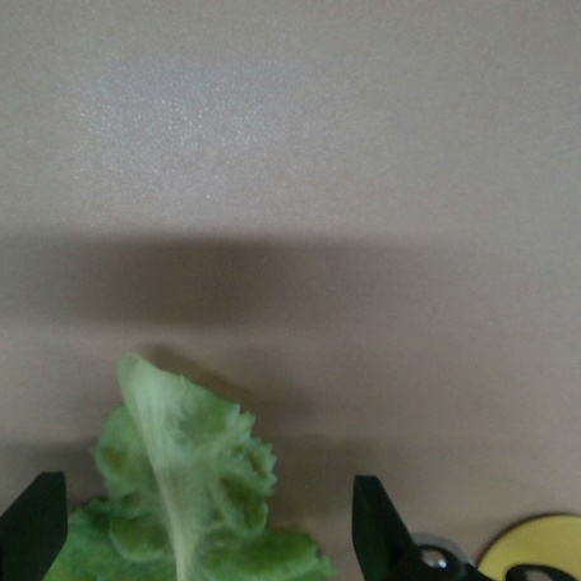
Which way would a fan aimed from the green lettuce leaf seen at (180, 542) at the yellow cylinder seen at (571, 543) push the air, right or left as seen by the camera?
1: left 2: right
2
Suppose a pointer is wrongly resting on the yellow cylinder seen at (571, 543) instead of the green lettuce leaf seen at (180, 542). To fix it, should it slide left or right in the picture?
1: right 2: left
2
